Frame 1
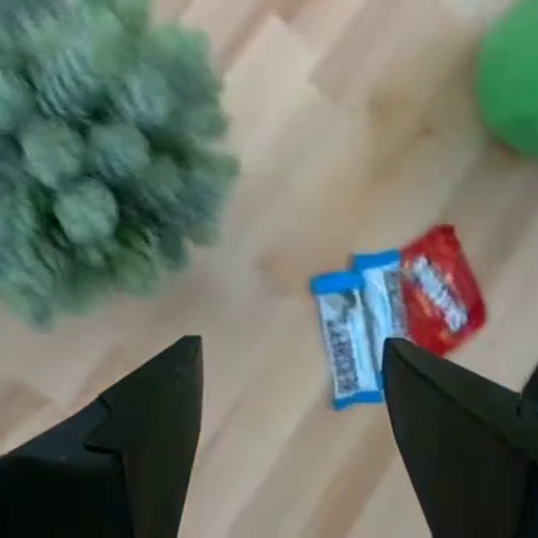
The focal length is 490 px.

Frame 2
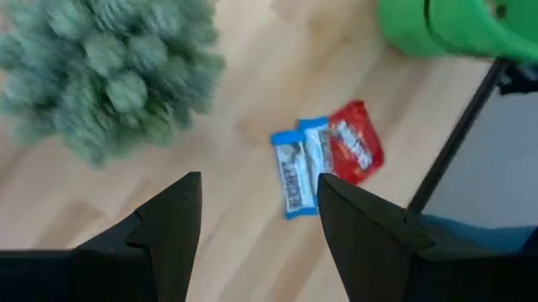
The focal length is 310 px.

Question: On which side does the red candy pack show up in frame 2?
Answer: Right

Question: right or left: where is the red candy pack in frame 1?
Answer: Right

